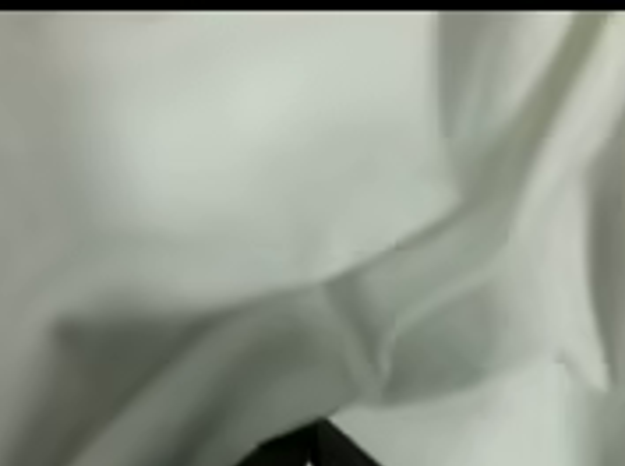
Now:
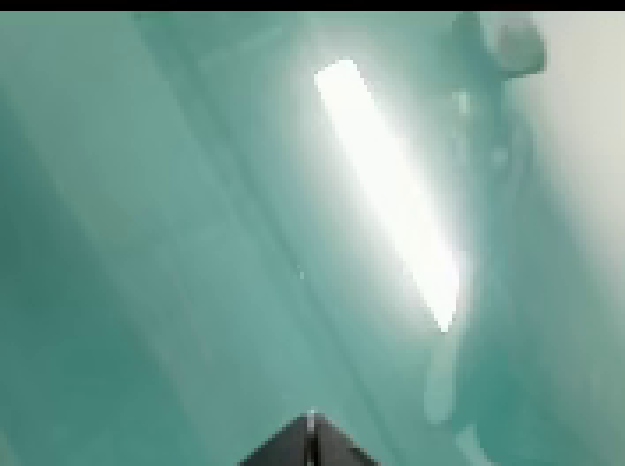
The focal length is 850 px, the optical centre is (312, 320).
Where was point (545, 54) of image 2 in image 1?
out of view
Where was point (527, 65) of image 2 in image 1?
out of view
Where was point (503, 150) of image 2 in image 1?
out of view
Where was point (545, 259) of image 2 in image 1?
out of view
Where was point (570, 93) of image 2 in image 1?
out of view
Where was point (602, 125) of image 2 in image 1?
out of view
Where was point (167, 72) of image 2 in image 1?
out of view
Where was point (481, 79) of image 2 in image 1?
out of view
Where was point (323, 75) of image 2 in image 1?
out of view
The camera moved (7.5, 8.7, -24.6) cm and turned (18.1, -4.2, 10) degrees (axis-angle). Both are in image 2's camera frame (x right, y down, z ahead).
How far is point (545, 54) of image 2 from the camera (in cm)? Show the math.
In image 1: out of view, so can't triangulate
Depth ≈ 59.9 cm
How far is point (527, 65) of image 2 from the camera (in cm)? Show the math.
In image 1: out of view, so can't triangulate
Depth ≈ 58.8 cm
